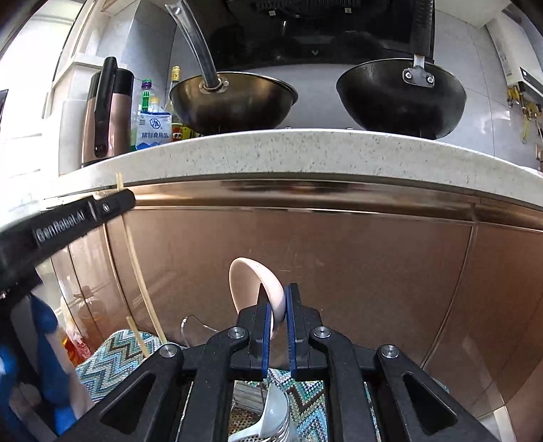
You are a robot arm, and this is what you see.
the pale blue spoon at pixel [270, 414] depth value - 4 inches.
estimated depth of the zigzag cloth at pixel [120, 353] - 11 inches.
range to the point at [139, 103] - 19 inches.
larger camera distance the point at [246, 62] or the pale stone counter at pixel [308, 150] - The point at [246, 62].
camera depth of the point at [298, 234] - 9 inches.
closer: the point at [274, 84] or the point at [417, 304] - The point at [417, 304].
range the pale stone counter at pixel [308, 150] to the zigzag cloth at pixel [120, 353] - 18 inches.
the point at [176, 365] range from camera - 2 inches.
